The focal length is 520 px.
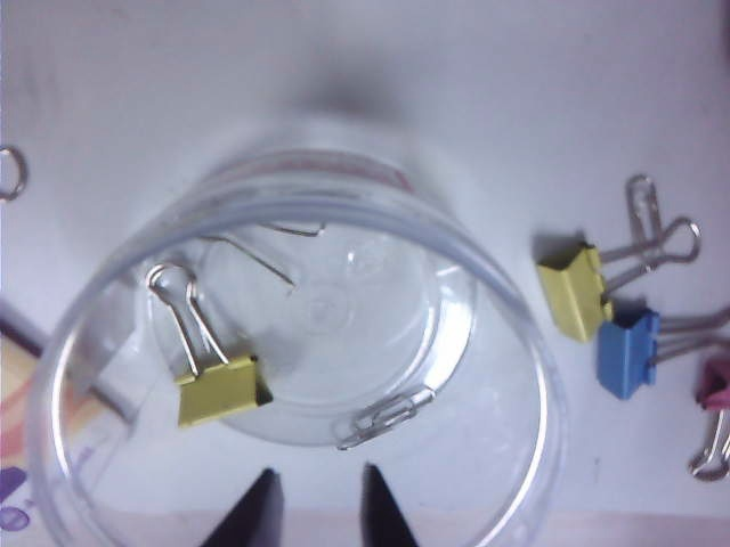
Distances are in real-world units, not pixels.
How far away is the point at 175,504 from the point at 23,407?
0.188ft

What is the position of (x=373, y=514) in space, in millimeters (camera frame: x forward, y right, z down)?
(81, 0, 37)

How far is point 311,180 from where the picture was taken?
0.138 metres

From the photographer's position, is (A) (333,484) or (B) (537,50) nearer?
(B) (537,50)

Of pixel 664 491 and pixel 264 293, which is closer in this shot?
pixel 264 293

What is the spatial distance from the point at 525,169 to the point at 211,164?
3.36 inches

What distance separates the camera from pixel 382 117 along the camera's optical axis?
5.38 inches

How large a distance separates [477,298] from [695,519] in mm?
133

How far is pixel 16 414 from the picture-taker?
155 millimetres

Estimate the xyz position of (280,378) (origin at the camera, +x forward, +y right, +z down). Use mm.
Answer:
(162, -30, 33)

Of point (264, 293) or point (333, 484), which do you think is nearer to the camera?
point (264, 293)

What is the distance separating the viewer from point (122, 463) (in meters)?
0.168

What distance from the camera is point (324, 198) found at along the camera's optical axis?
0.138m

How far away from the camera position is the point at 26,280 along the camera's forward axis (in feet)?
0.472

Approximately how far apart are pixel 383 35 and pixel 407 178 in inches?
1.42

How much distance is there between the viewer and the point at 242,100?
0.434 feet

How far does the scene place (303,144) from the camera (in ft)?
0.450

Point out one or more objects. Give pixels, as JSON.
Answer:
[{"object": "loose wire paper clip", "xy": [387, 416]}]
